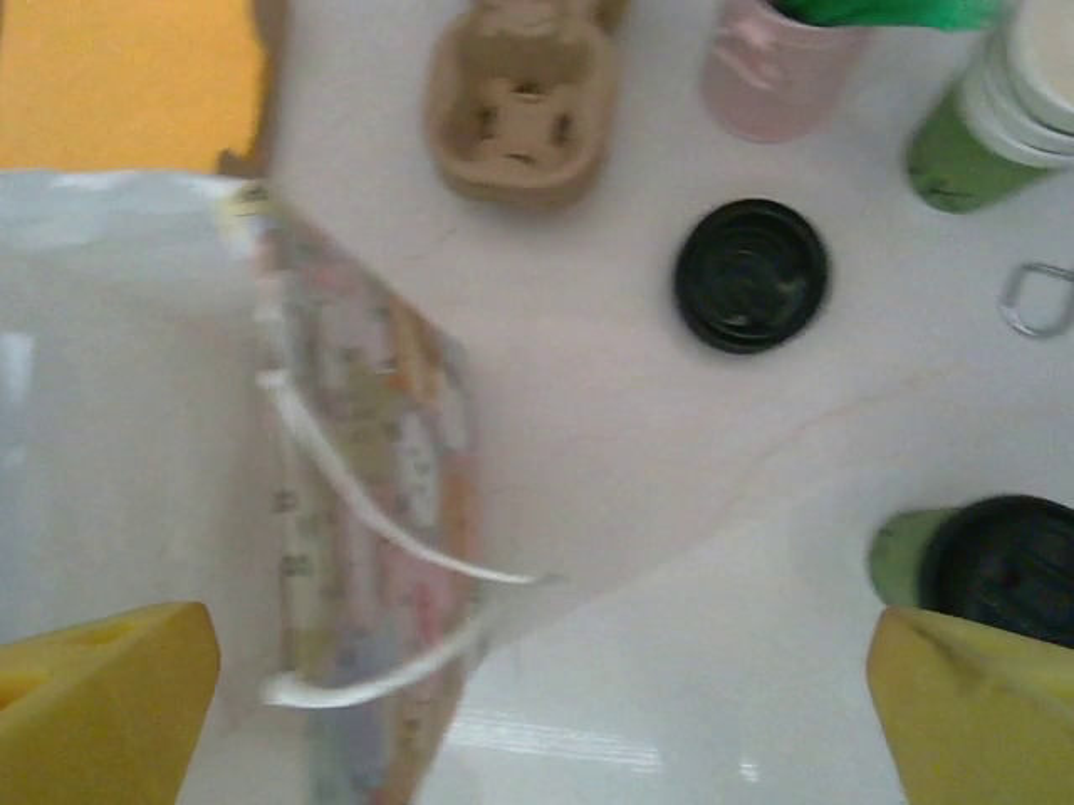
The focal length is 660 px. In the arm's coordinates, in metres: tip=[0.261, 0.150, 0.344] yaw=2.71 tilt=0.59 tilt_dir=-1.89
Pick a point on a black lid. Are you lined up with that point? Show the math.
Black lid: pixel (750, 269)
Where the gripper would land: (576, 519)
Error right in the image ≈ 0.107 m
Error up in the image ≈ 0.154 m
Image right, in the arm's axes = (cos(yaw), sin(yaw)) = (cos(2.71), sin(2.71)) = (-0.908, 0.418)
Image up, in the arm's axes = (-sin(yaw), cos(yaw)) = (-0.418, -0.908)
Move = error right * image right + error up * image up = 0.107 * (-0.908, 0.418) + 0.154 * (-0.418, -0.908) = (-0.162, -0.095) m
New position = tip + move = (0.261, 0.150) + (-0.162, -0.095) = (0.099, 0.055) m
Length of the move = sqrt((-0.162)^2 + (-0.095)^2) = 0.188 m
Lined up (within 0.02 m)? 0.188 >= 0.02, so no
